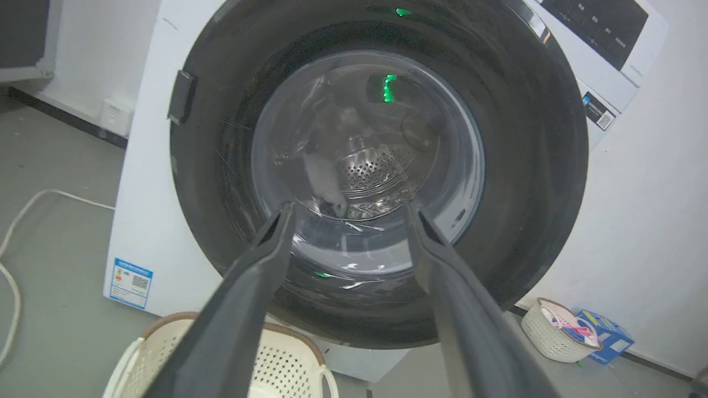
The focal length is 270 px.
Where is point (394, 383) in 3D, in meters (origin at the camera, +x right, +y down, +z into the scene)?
(0.108, 0.495, 0.688)

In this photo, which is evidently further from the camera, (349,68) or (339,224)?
(339,224)

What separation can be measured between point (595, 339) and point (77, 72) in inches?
89.35

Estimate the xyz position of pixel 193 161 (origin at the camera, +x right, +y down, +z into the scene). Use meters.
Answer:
(-0.214, -0.042, 0.360)

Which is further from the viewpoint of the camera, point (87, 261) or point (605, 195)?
point (605, 195)

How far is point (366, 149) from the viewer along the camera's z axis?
42.1 centimetres

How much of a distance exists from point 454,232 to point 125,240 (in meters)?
0.533

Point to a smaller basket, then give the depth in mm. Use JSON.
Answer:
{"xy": [552, 332], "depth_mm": 1116}

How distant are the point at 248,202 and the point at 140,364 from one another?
28.5 cm

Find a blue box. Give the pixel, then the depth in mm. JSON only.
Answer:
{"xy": [605, 338], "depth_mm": 1211}

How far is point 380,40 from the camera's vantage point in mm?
320

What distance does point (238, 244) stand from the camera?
408mm

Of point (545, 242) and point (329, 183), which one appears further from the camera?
point (329, 183)

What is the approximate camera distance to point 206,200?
382 mm

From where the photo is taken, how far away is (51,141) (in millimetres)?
795

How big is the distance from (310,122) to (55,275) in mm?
611

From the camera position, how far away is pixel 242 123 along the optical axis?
14.35 inches

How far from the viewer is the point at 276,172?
423 millimetres

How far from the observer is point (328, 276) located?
429 millimetres
